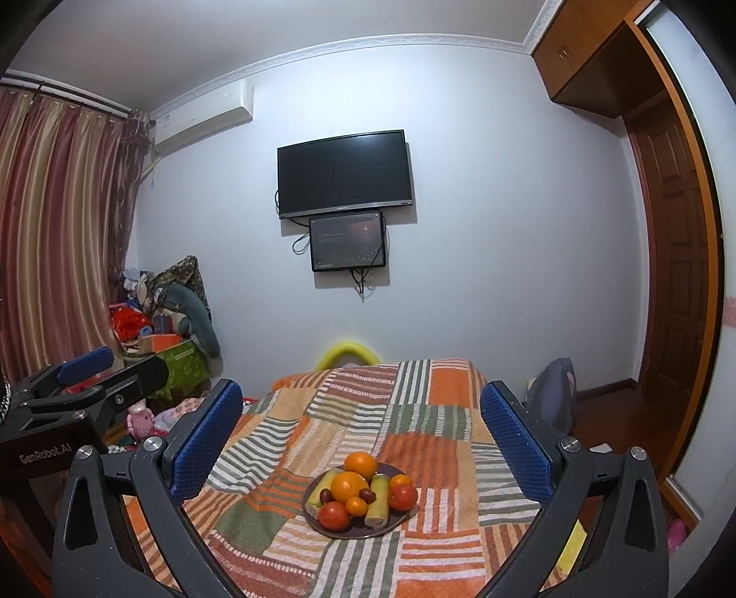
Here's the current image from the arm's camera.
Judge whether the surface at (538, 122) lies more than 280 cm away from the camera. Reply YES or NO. NO
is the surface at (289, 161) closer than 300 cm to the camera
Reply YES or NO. YES
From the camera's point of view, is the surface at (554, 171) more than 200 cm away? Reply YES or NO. NO
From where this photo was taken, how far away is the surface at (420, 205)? Depth: 144 cm.
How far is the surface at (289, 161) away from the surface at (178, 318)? Close to 115 cm.
